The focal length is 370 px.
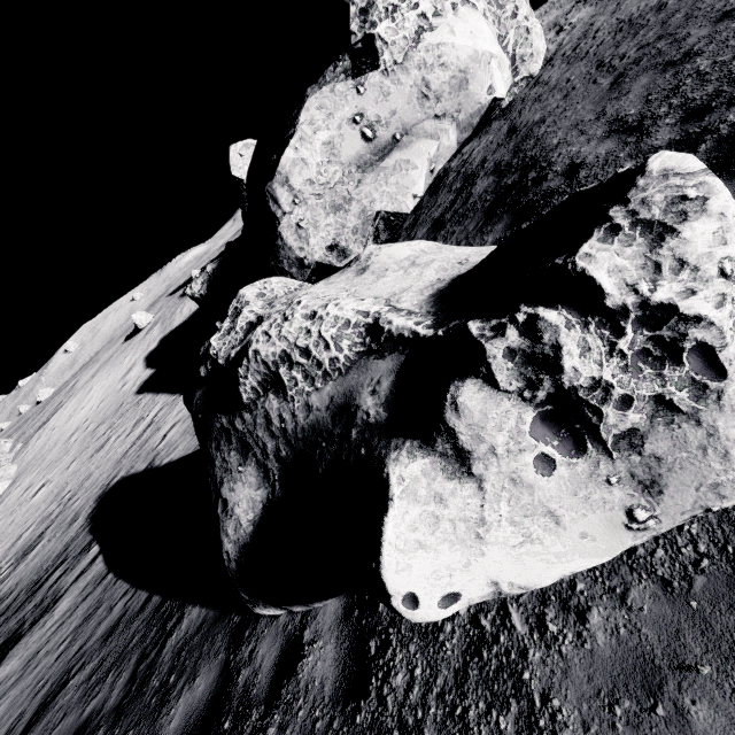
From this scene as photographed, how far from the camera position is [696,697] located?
182 cm

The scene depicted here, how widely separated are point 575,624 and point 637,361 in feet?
5.69

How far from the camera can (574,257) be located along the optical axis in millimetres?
2012

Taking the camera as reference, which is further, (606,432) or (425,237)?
(425,237)

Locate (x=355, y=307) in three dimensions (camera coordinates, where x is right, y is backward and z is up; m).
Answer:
(-0.11, -3.46, 0.57)

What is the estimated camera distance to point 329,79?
42.3 ft

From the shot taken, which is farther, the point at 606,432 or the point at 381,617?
the point at 381,617

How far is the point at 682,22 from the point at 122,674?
57.5ft

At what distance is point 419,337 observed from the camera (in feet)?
9.37

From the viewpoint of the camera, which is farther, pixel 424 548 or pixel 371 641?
pixel 371 641

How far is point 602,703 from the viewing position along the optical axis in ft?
6.68

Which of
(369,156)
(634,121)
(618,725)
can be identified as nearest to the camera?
(618,725)

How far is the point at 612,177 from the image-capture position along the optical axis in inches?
86.6

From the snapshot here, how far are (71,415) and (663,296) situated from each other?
4512 cm

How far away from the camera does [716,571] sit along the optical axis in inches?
82.1

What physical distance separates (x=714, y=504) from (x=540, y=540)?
0.95 metres

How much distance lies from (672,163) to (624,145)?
6.14 meters

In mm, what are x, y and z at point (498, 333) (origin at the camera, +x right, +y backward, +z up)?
(779, -2178, 201)

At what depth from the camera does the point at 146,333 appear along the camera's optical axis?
3884 cm

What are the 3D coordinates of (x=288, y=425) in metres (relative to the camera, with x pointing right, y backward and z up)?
(-0.79, -3.67, -0.58)

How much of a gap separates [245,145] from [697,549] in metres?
36.7

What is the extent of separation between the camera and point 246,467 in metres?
4.18

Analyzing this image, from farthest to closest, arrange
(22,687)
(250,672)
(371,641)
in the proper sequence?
(22,687)
(250,672)
(371,641)
